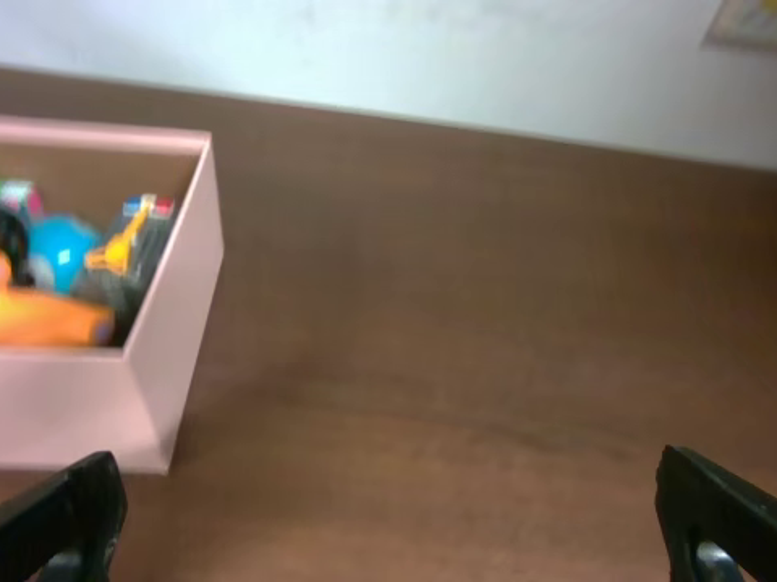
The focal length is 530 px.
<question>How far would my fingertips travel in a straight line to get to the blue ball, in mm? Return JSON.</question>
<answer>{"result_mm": 315}</answer>
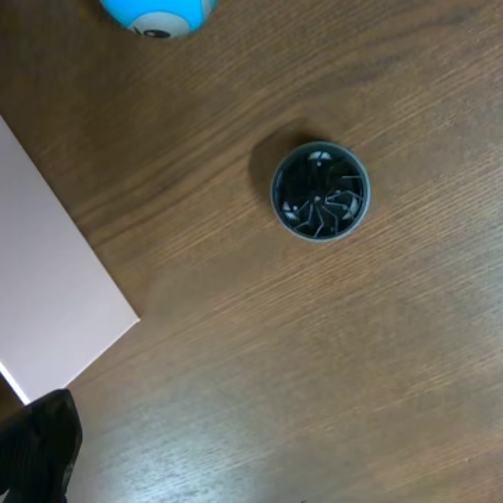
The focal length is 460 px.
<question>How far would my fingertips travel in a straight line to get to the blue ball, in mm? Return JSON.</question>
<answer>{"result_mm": 189}</answer>
